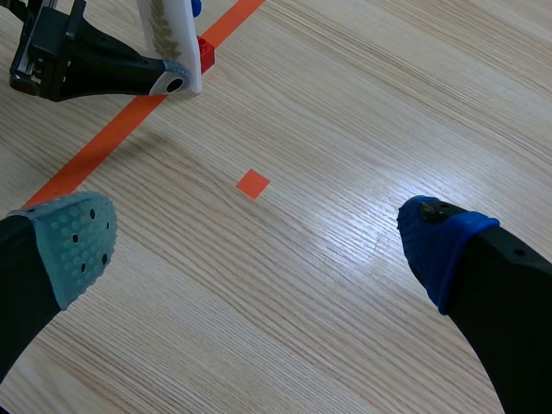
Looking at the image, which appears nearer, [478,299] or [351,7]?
[478,299]

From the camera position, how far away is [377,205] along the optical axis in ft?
0.993

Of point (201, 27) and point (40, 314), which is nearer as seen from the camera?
point (40, 314)

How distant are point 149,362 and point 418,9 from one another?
16.60 inches

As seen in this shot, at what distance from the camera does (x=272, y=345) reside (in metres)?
0.260

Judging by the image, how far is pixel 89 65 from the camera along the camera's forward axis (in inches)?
8.77

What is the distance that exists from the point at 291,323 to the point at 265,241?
0.208ft

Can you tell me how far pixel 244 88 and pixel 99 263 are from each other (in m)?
0.258

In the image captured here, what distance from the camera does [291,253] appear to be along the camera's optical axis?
0.284 m

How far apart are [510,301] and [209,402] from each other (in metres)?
0.222

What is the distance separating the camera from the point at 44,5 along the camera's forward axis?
20.9 centimetres

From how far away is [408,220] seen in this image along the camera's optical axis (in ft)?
0.345

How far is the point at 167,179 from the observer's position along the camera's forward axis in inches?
11.68

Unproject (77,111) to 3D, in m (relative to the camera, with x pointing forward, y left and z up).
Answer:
(0.311, 0.167, 0.081)

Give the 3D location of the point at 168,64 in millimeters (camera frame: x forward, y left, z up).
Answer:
(262, 76, 102)

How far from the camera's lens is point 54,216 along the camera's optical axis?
0.088m

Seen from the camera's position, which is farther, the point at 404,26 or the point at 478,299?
the point at 404,26
